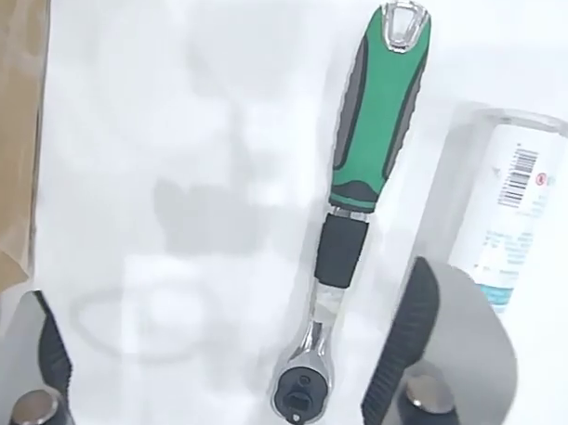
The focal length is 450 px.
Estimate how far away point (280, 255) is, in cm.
23.9
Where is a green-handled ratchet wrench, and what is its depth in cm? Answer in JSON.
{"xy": [391, 56], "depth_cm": 18.8}
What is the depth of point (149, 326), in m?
0.265
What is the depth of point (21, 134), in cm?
23.1
